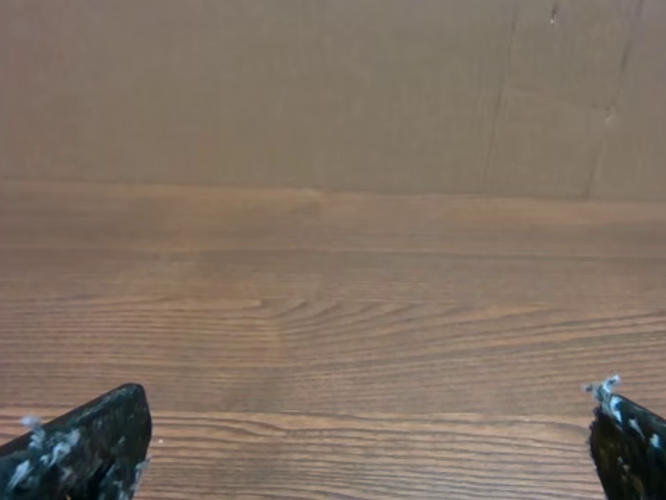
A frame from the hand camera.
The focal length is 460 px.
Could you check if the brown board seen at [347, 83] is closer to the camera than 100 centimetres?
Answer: Yes
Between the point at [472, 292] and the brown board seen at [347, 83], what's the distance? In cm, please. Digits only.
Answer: 30.7
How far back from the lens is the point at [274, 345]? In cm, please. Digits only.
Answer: 36.0
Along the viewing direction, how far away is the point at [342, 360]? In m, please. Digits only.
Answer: 0.343
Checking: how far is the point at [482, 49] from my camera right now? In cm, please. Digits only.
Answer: 52.9
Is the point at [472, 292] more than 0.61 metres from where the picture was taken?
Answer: No
